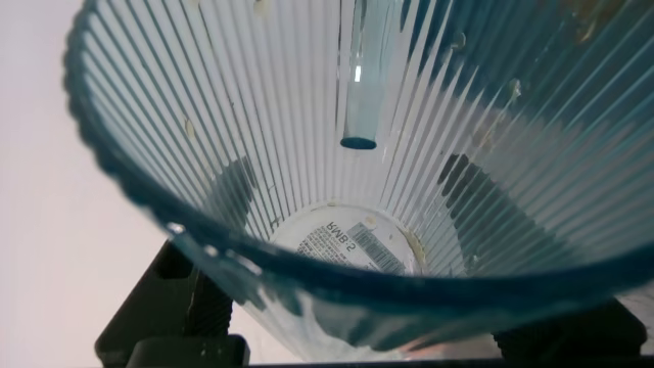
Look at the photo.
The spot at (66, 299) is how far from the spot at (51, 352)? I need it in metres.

0.041 m

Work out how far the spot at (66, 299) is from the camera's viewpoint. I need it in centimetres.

26.6 cm

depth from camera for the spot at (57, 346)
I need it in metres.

0.261 m

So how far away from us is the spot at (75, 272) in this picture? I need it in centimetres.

26.9 cm

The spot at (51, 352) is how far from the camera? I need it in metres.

0.260 m

